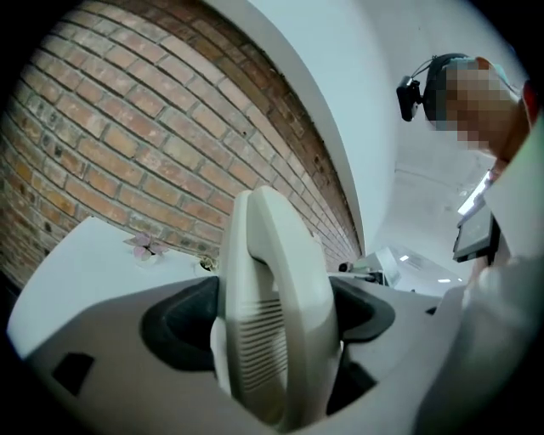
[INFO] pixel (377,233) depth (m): 2.493
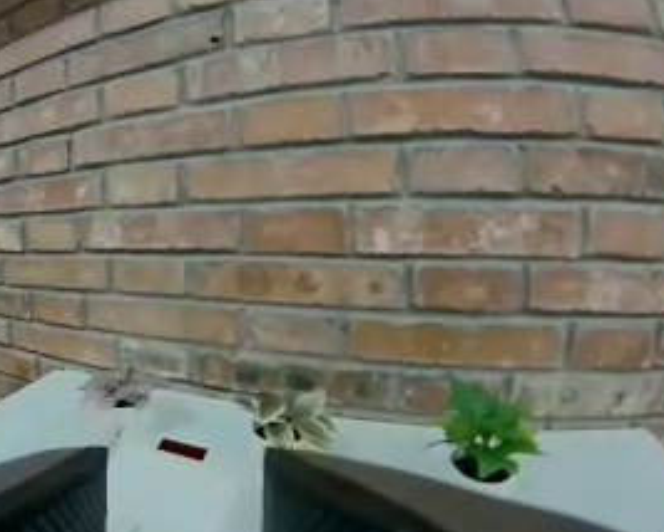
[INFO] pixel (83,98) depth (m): 0.386
